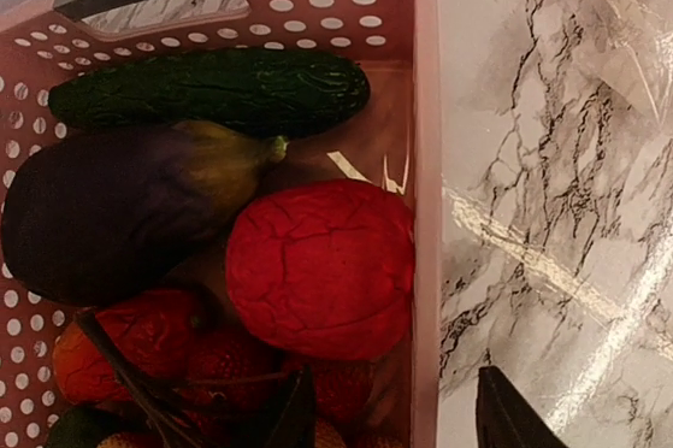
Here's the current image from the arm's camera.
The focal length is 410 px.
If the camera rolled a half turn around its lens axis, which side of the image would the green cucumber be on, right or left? right
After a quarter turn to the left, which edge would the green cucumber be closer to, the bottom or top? bottom
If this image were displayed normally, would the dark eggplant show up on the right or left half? left
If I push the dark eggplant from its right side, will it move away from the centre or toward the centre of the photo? away from the centre
